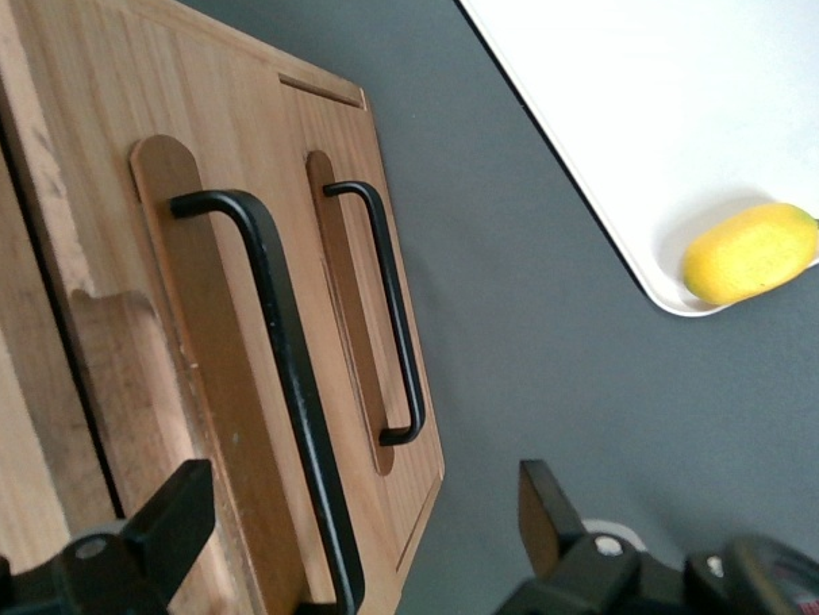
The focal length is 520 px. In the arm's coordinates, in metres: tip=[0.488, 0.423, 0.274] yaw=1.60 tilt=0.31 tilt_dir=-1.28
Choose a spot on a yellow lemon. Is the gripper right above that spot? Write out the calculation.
Yellow lemon: at (749, 253)
Spot straight below the gripper: (489, 282)
Gap right in the picture ≈ 0.169 m
Gap up in the picture ≈ 0.033 m
Picture right, in the arm's axes = (cos(yaw), sin(yaw)) = (cos(1.60), sin(1.60)) = (-0.029, 1.000)
Picture up, in the arm's axes = (-sin(yaw), cos(yaw)) = (-1.000, -0.029)
Move = gap right · picture right + gap up · picture up = 0.169 · (-0.029, 1.000) + 0.033 · (-1.000, -0.029) = (-0.038, 0.168) m
New position = tip + move = (0.488, 0.423) + (-0.038, 0.168) = (0.450, 0.591) m
Length of the move = √((-0.038)² + 0.168²) = 0.172 m
Lined up (within 0.02 m)? 0.172 ≥ 0.02, so no
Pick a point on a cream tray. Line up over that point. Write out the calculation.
Cream tray: at (629, 75)
Spot straight below the gripper: (489, 282)
Gap right in the picture ≈ 0.096 m
Gap up in the picture ≈ 0.152 m
Picture right, in the arm's axes = (cos(yaw), sin(yaw)) = (cos(1.60), sin(1.60)) = (-0.029, 1.000)
Picture up, in the arm's axes = (-sin(yaw), cos(yaw)) = (-1.000, -0.029)
Move = gap right · picture right + gap up · picture up = 0.096 · (-0.029, 1.000) + 0.152 · (-1.000, -0.029) = (-0.155, 0.092) m
New position = tip + move = (0.488, 0.423) + (-0.155, 0.092) = (0.333, 0.515) m
Length of the move = √((-0.155)² + 0.092²) = 0.180 m
Lined up before the move (within 0.02 m)? 0.180 ≥ 0.02, so no
